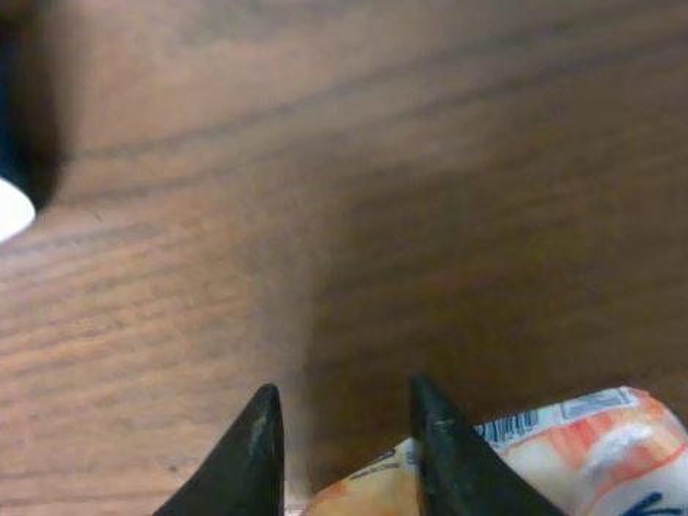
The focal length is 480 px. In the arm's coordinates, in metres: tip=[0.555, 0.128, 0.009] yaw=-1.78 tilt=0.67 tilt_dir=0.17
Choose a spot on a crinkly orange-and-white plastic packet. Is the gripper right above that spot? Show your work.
Crinkly orange-and-white plastic packet: at (574, 450)
Going straight down, the gripper lands at: (352, 414)
Error right in the image ≈ 0.046 m
Error up in the image ≈ -0.005 m
Image right, in the arm's axes = (cos(yaw), sin(yaw)) = (cos(-1.78), sin(-1.78)) = (-0.208, -0.978)
Image up, in the arm's axes = (-sin(yaw), cos(yaw)) = (0.978, -0.208)
Move = error right * image right + error up * image up = 0.046 * (-0.208, -0.978) + (-0.005) * (0.978, -0.208) = (-0.014, -0.044) m
Target = tip + move = (0.555, 0.128) + (-0.014, -0.044) = (0.541, 0.084) m
Length of the move = sqrt((-0.014)^2 + (-0.044)^2) = 0.046 m
Lined up (within 0.02 m)? 0.046 >= 0.02, so no
